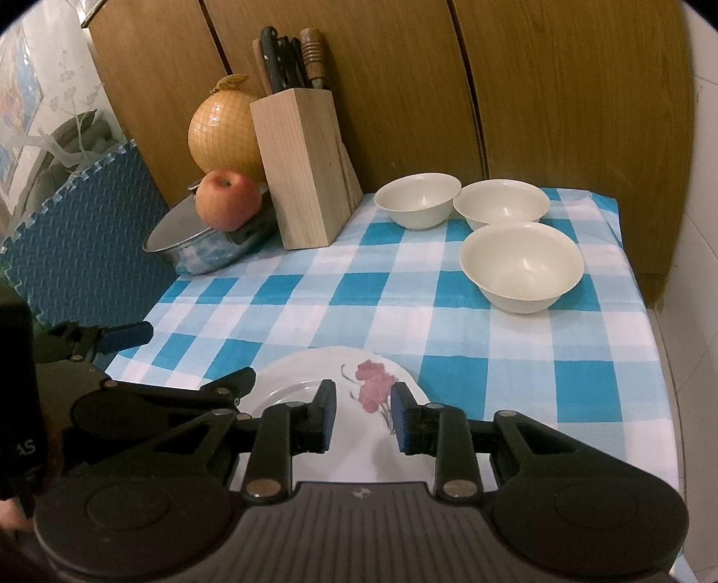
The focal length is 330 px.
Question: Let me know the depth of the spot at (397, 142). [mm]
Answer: 466mm

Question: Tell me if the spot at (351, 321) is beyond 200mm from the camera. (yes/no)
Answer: yes

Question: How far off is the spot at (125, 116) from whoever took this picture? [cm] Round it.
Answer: 54cm

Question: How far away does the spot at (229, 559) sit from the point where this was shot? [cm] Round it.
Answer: 4cm

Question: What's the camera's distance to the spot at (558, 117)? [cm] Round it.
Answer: 35cm

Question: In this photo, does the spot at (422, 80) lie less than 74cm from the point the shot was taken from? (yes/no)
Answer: yes

